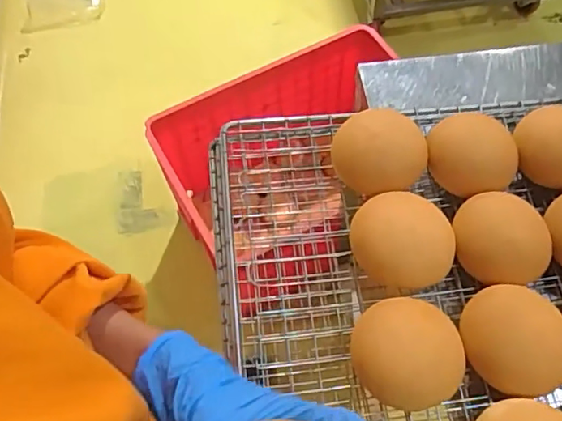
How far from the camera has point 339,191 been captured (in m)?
0.596

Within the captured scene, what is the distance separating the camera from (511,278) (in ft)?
1.699

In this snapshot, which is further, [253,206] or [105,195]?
[105,195]

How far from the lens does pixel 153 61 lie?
191.3 cm

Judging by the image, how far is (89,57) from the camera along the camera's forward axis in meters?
1.882

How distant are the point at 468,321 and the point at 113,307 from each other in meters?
0.318

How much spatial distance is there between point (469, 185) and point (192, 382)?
1.268 ft

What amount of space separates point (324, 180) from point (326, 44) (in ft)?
2.811

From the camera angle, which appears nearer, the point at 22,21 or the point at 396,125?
the point at 396,125

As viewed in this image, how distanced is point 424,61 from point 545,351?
41.4cm

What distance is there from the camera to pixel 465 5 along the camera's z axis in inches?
72.13

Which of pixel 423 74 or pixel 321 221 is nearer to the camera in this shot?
pixel 321 221

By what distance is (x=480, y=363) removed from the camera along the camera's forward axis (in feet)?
1.621

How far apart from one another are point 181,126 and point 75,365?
1056 mm

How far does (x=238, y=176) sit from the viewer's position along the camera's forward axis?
1.968 ft

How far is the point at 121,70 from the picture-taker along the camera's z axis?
74.40 inches

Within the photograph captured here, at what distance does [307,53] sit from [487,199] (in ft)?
2.979

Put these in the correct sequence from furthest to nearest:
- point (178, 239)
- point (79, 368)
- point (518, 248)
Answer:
point (178, 239) > point (518, 248) > point (79, 368)

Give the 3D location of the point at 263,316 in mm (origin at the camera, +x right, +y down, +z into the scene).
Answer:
(-17, 104, 540)

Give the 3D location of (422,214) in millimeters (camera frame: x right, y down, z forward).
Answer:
(138, 4, 530)

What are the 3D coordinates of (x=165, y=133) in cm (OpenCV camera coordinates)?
(-27.4, -18.3, 130.6)

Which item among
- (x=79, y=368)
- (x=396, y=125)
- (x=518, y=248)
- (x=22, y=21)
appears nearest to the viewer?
(x=79, y=368)

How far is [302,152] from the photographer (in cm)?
60.9
